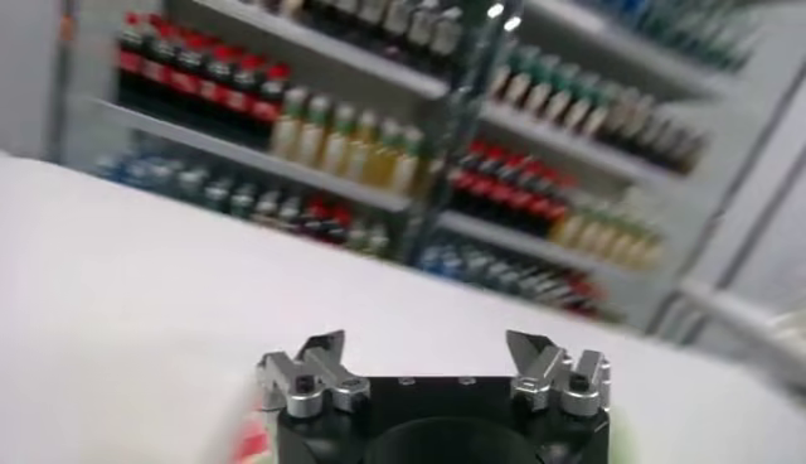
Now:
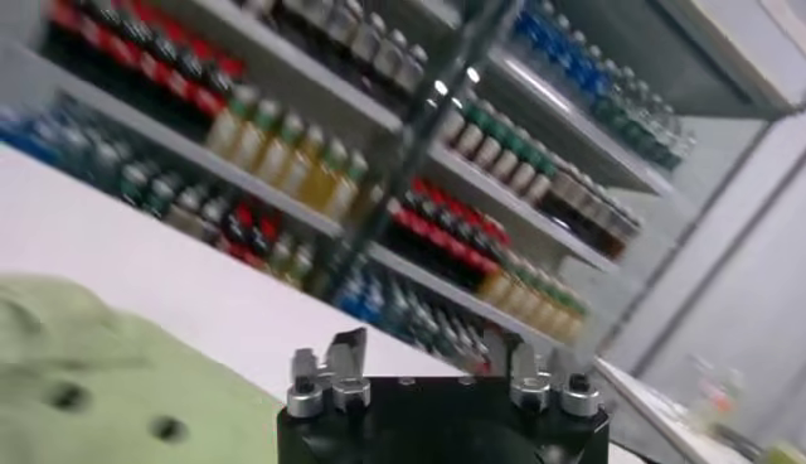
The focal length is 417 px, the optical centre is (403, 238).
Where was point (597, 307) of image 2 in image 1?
[673, 229]
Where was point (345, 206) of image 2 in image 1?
[408, 181]
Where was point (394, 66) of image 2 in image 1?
[430, 34]
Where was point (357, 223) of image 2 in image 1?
[421, 197]
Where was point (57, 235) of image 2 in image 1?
[231, 264]
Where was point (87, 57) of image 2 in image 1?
[155, 95]
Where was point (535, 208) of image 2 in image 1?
[594, 142]
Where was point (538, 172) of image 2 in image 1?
[591, 107]
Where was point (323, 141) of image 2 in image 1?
[375, 123]
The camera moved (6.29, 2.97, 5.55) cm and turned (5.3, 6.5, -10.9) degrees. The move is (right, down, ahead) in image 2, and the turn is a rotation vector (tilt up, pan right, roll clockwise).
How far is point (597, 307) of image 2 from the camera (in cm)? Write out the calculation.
Match in image 1: (673, 229)
Lens distortion: small
With the camera's turn undone = (673, 229) rotated by (-5.3, -6.5, 10.9) degrees = (606, 311)
Disparity in x = 606 - 597 = 9 px, too small to triangulate
Depth ~ 156.6 cm
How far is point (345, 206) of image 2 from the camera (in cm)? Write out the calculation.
Match in image 1: (408, 181)
Lens distortion: small
With the camera's turn undone = (408, 181) rotated by (-5.3, -6.5, 10.9) degrees = (368, 217)
Disparity in x = 368 - 345 = 23 px
Pixels from centre = 368 - 403 = -35 px
Depth = (focal length * move right - pixels from centre * move ahead) / disparity = (417 * 6.29 - (-35) * 5.55) / 23 = (2622.93 - (-194.25)) / 23 = 2817.18 / 23 = 122.5 cm
